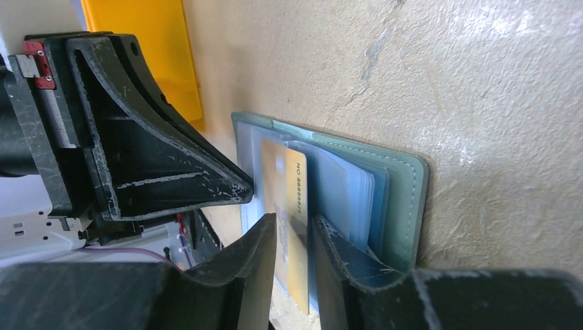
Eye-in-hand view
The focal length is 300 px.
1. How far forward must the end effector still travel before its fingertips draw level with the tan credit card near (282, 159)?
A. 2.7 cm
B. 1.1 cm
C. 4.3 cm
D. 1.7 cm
A
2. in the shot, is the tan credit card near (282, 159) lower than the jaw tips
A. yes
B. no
B
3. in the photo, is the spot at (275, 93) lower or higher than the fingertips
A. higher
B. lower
A
